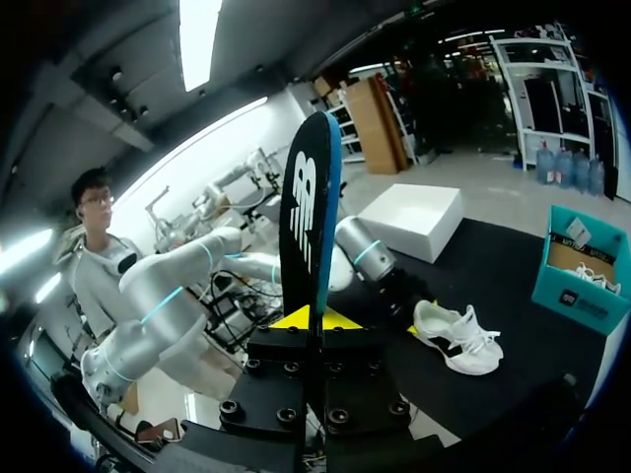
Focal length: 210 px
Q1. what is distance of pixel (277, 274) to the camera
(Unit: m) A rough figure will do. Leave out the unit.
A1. 0.64

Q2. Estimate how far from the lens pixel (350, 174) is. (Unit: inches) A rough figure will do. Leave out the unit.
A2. 176

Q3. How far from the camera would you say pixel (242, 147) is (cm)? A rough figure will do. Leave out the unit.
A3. 420

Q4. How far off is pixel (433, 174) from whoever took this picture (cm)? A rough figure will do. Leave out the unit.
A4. 272

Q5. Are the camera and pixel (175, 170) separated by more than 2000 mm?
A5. Yes

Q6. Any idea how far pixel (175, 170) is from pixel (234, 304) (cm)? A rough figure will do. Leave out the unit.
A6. 359

